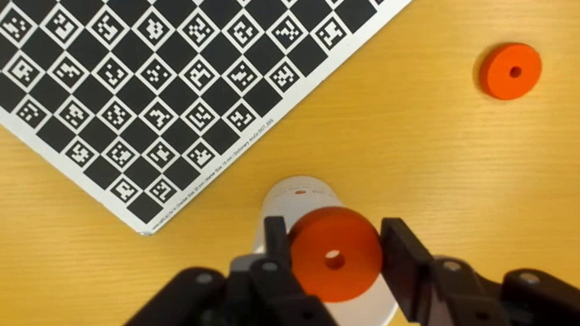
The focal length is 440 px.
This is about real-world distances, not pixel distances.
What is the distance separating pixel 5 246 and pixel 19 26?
0.176 metres

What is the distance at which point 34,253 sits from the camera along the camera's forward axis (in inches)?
13.28

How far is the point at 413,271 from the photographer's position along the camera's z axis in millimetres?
137

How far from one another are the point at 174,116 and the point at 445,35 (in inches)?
7.43

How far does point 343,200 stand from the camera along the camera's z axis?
0.341 m

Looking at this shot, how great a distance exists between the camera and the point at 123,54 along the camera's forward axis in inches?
11.07

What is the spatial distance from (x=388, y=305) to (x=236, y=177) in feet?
0.471

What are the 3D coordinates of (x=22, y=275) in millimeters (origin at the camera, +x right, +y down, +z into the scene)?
(-220, 92, 343)

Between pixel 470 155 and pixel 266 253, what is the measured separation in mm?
245

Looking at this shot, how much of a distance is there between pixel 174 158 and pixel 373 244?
0.622ft

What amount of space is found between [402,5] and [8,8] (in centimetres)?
24.4

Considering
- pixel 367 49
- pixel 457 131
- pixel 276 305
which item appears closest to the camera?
pixel 276 305

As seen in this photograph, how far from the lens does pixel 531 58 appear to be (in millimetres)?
307

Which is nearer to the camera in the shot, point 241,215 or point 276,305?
point 276,305

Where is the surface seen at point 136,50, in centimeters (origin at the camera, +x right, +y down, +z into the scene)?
(-9.9, -7.2, 28.2)

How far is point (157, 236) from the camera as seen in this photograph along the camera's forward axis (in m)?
0.340

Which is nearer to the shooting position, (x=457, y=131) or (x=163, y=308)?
(x=163, y=308)

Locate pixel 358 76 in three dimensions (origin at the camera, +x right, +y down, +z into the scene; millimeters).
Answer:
(46, -59, 312)

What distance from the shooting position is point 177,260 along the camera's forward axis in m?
0.349

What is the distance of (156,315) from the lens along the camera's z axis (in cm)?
10.0

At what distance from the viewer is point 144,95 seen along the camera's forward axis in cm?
29.3

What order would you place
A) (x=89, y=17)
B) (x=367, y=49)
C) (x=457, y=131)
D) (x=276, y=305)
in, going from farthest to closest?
(x=457, y=131) > (x=367, y=49) > (x=89, y=17) > (x=276, y=305)
